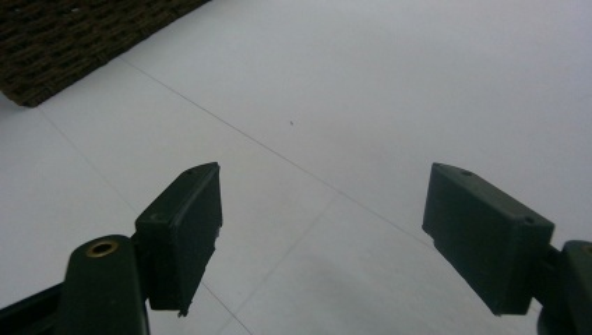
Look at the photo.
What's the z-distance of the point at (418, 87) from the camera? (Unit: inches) approximately 9.3 inches
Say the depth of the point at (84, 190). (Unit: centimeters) approximately 21.9 centimeters
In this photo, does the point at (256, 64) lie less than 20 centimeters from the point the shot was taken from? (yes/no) no
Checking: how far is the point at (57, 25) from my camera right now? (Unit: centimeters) approximately 27.5 centimeters
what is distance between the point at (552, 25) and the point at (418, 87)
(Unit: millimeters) approximately 139 millimeters
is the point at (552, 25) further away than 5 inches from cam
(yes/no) yes
